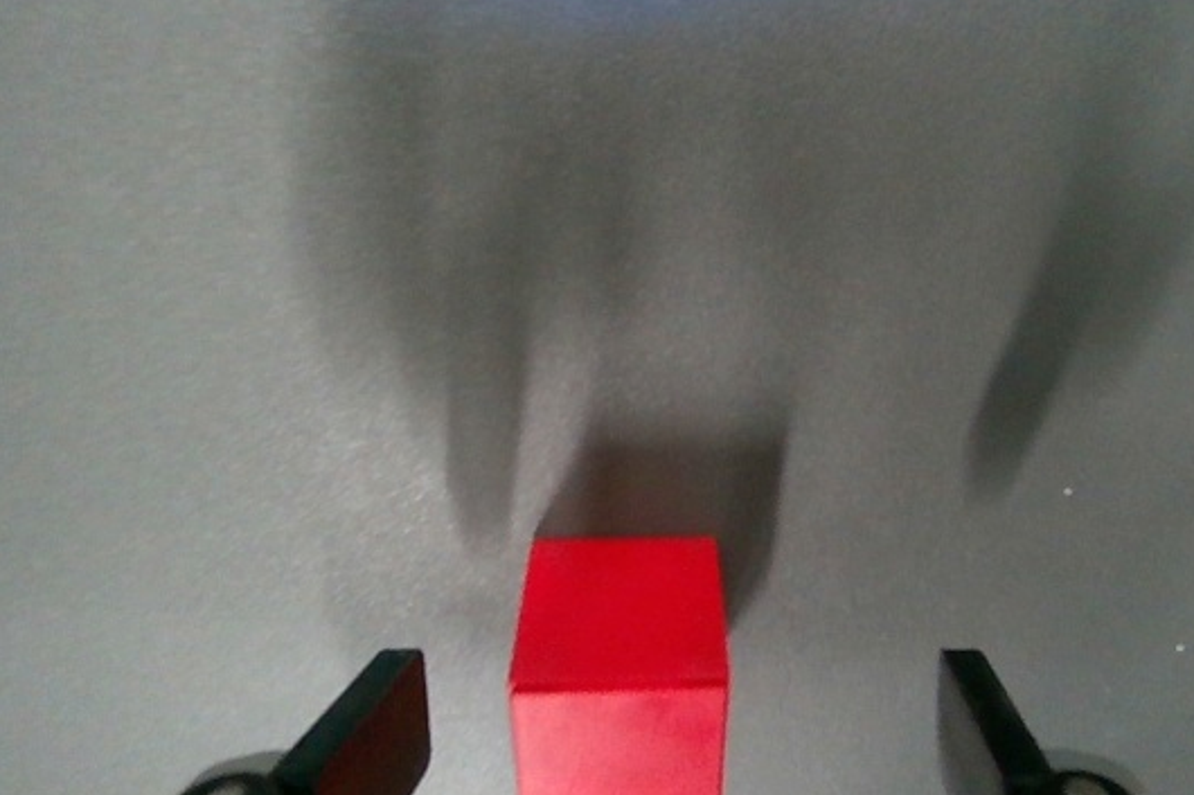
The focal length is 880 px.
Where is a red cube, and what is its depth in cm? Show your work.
Pixel: (618, 663)
Edge pixels: (509, 682), (728, 678)
Apparent span = √((728 − 509)² + (682 − 678)²) = 219 px
Actual span ≈ 3.3 cm
Distance from the camera = focal length × actual span ÷ apparent span = 880 × 3.3 ÷ 219 = 13.3 cm
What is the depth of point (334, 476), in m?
0.150
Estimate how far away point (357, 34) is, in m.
0.117
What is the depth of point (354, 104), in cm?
12.2
